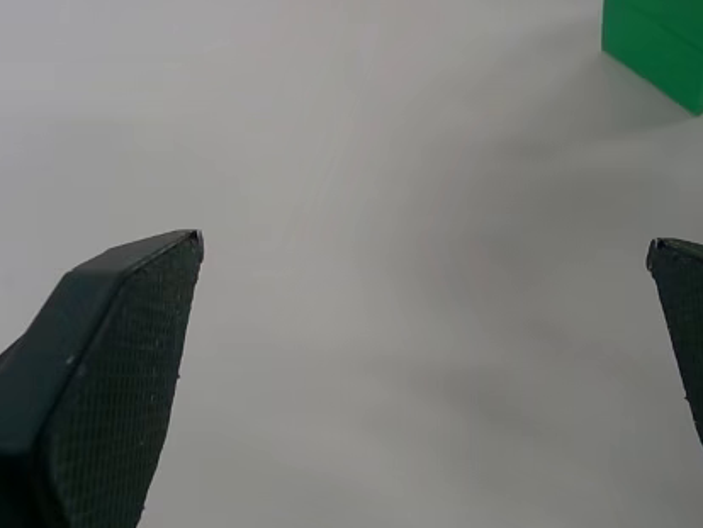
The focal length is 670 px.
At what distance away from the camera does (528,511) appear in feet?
0.34

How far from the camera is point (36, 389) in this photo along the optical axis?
2.47 inches

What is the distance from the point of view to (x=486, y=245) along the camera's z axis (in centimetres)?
14.9

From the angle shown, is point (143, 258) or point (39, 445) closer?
point (39, 445)

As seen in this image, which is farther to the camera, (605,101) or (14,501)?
(605,101)

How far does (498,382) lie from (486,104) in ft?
0.26

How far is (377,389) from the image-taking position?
0.440 feet

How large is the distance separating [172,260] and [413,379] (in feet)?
0.20

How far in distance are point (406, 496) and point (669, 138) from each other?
103 millimetres

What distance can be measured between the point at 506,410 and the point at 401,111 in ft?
0.29

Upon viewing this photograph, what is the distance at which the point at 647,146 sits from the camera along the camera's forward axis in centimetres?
15.5

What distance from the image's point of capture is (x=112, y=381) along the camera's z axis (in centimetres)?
7.1

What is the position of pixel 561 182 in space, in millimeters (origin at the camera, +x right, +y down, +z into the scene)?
(49, -19, 154)

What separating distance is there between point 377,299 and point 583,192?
0.05m

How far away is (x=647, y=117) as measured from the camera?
0.521 ft

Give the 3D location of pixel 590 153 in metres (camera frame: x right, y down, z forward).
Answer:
(0.057, -0.027, 0.157)

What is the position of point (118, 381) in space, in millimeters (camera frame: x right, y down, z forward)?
(-24, 12, 72)

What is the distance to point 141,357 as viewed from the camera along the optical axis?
3.08 inches

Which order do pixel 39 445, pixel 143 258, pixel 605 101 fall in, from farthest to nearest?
pixel 605 101 > pixel 143 258 > pixel 39 445

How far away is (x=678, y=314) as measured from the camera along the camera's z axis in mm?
93

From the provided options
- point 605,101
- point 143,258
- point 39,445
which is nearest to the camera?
point 39,445
